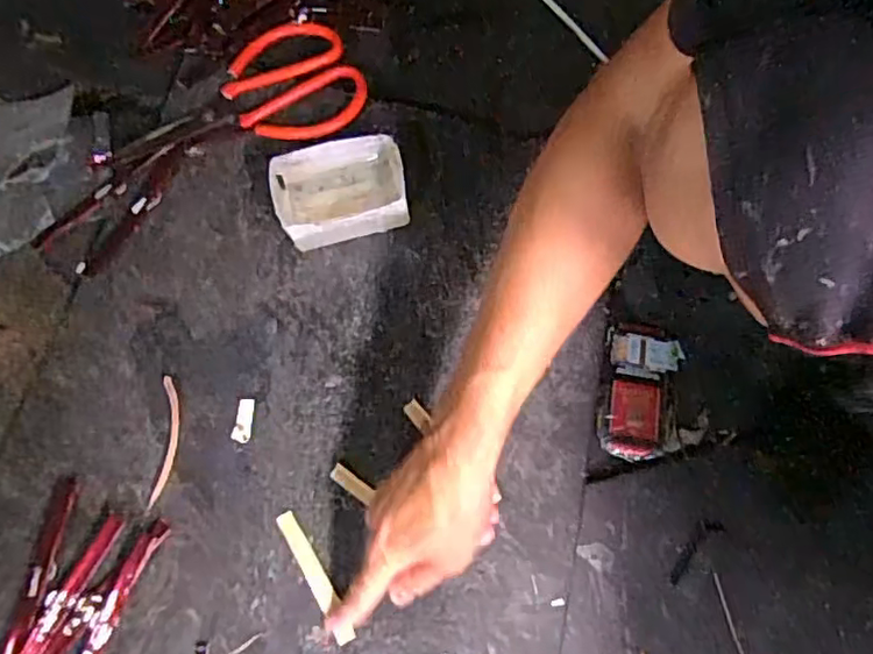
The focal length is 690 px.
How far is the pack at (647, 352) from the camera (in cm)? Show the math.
Edge pixels: (610, 346), (684, 359)
Actual size ≈ 6.4 cm
Size in pixels = sqrt((684 - 610)^2 + (359 - 346)^2) = 75 px
Distance = focal length * actual size / size in pixels = 690 * 6.4 / 75 = 58.9 cm
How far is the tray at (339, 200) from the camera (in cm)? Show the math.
Edge pixels: (273, 207), (404, 175)
Actual size ≈ 10.9 cm
Size in pixels = sqrt((404 - 273)^2 + (207 - 175)^2) = 135 px
Distance = focal length * actual size / size in pixels = 690 * 10.9 / 135 = 55.7 cm
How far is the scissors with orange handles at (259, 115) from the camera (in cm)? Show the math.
Edge pixels: (115, 151), (360, 113)
Actual size ≈ 21.5 cm
Size in pixels = sqrt((360 - 115)^2 + (151 - 113)^2) = 248 px
Distance = focal length * actual size / size in pixels = 690 * 21.5 / 248 = 59.8 cm
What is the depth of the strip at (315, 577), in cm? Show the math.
Edge pixels: (283, 512), (349, 642)
Actual size ≈ 10.5 cm
Size in pixels = sqrt((349 - 283)^2 + (642 - 512)^2) = 146 px
Distance = focal length * actual size / size in pixels = 690 * 10.5 / 146 = 49.6 cm
